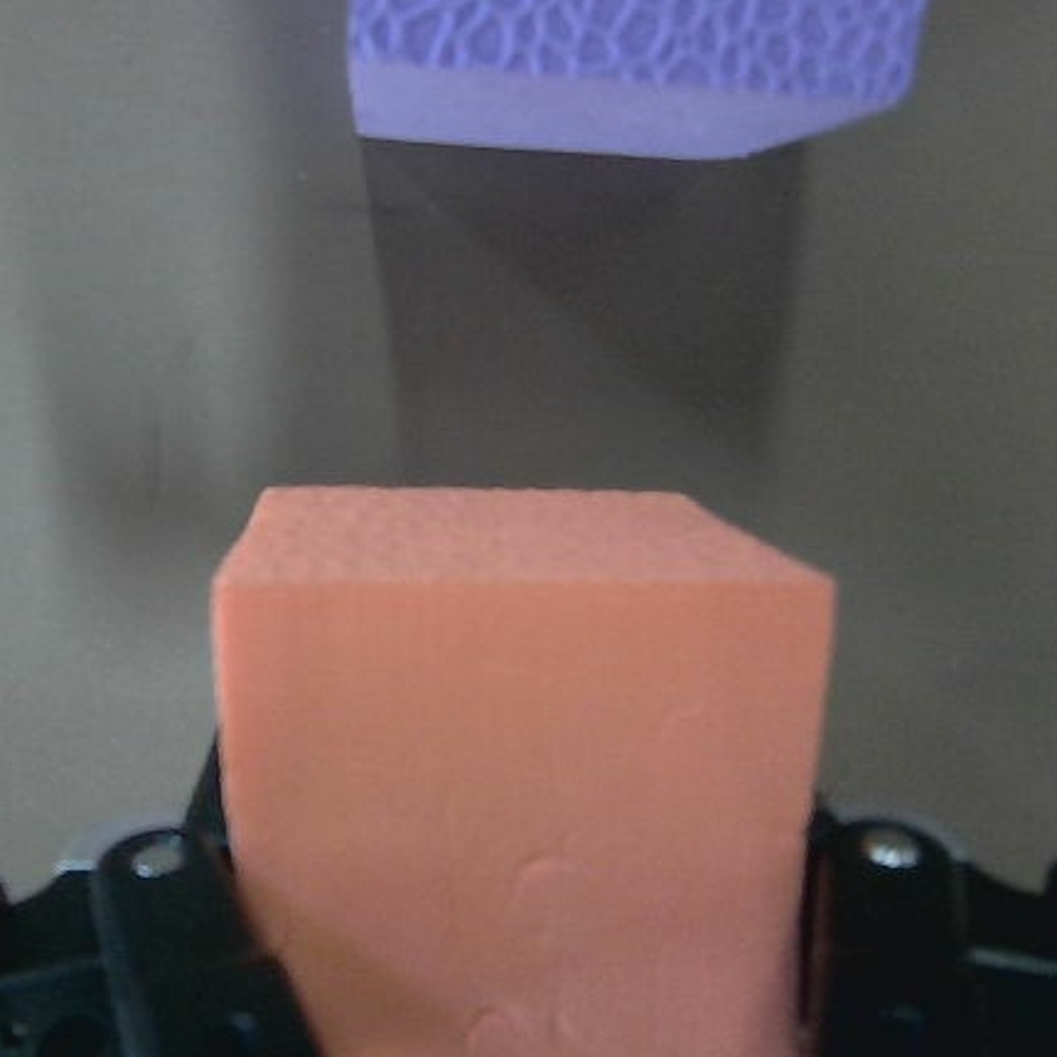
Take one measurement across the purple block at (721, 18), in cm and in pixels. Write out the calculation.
Real span: about 5.9 cm
Opposite edges: (350, 18), (923, 18)
Apparent span = 923 - 350 = 573 px
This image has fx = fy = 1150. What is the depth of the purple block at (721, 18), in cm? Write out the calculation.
Distance from the camera = focal length * real span / apparent span = 1150 * 5.9 / 573 = 11.8 cm
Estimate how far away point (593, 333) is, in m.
0.187
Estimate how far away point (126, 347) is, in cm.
18.5
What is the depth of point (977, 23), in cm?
18.1
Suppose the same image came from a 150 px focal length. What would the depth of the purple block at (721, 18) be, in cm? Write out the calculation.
Distance from the camera = focal length * real span / apparent span = 150 * 5.9 / 573 = 1.5 cm
